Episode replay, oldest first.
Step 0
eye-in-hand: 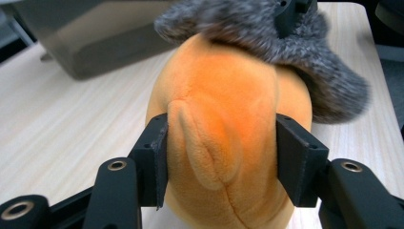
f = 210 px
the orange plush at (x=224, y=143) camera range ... 77mm
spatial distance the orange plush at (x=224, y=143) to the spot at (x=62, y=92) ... 309mm
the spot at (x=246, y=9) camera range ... 86mm
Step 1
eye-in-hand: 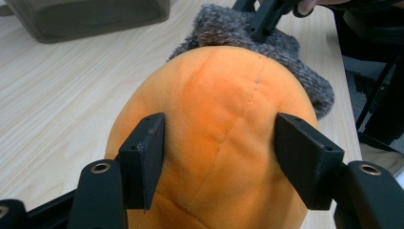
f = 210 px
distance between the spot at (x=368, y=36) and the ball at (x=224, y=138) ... 285mm
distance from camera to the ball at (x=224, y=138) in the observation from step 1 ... 90mm
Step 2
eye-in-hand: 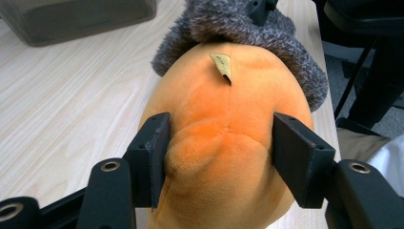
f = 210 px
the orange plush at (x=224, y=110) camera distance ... 88mm
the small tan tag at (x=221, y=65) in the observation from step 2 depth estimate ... 107mm
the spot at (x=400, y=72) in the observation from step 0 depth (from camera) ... 1119mm
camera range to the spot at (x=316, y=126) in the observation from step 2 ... 220mm
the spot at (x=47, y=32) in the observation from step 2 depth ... 275mm
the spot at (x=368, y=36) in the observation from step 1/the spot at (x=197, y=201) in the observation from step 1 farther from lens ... the spot at (x=368, y=36) in the observation from step 1
